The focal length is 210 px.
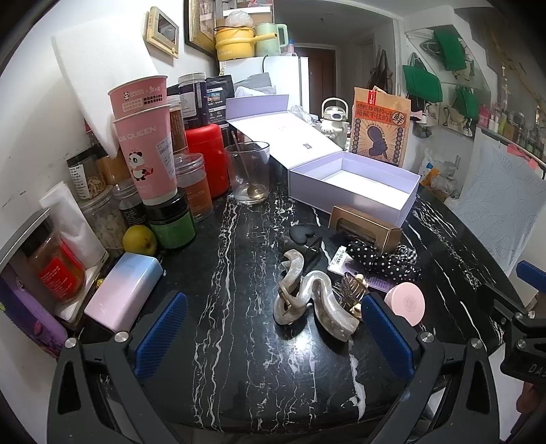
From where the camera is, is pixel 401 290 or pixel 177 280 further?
pixel 177 280

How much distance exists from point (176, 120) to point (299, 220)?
25.5cm

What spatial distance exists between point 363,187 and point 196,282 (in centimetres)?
37.7

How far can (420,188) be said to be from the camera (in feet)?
1.423

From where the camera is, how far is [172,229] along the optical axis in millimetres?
266

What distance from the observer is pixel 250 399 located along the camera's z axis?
131 millimetres

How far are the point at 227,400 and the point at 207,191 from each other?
0.996 feet

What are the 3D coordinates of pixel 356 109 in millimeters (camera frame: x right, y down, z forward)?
(198, -287, 404)

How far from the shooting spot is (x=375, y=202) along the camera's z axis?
0.889 ft

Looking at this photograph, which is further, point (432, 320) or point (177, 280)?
point (177, 280)

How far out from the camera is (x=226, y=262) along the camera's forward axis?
0.868ft

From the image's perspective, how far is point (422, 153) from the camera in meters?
1.657

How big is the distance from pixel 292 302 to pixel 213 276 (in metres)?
0.115

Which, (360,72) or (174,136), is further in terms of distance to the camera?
(360,72)

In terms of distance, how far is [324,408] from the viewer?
4.72 inches

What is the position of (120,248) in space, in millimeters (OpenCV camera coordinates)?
(-239, 27, 268)

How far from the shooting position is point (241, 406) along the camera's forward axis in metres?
0.125

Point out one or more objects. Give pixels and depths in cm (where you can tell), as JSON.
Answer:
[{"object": "gold carton", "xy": [365, 227], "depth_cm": 23.7}, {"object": "lemon", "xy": [140, 239], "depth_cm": 24.5}, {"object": "red canister", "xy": [208, 159]}, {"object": "pastel case", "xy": [125, 294], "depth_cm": 18.4}, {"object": "round pink compact", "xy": [405, 303], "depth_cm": 16.9}, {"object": "open lilac box", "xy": [355, 186]}]
